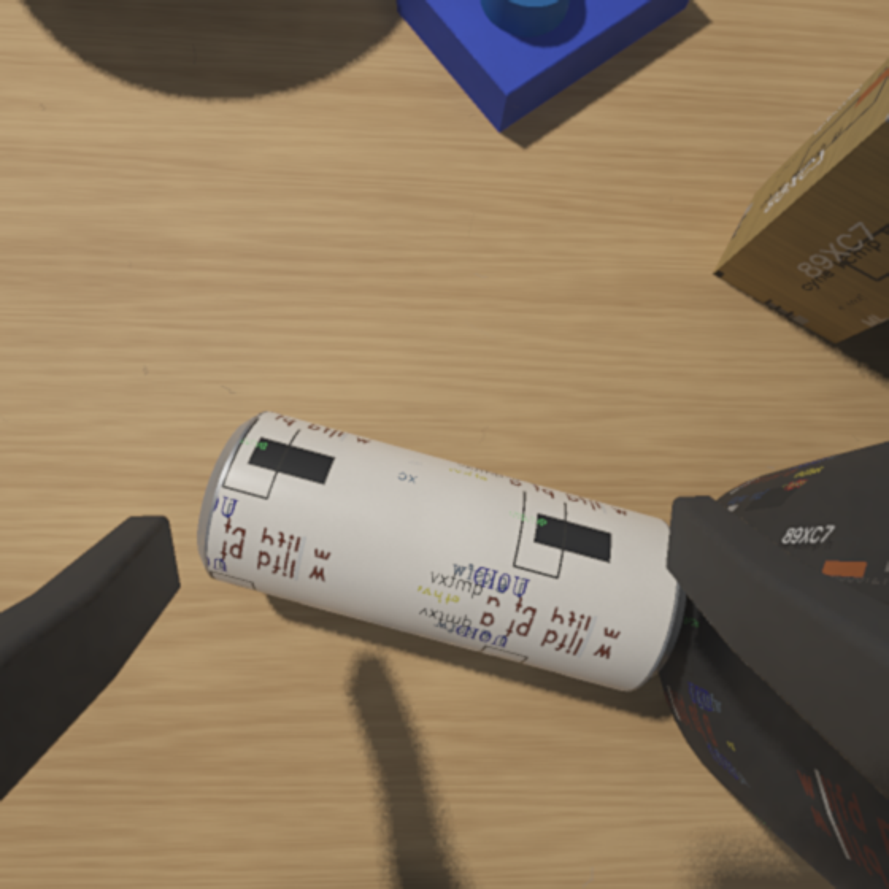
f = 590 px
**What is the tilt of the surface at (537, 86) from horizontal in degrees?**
89 deg

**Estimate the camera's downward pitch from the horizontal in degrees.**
80 deg

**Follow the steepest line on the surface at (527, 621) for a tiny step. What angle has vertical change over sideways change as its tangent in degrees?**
29 deg

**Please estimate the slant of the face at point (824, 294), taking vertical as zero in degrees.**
0 deg

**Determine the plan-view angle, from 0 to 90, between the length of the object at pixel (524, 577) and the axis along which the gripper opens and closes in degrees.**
17 deg

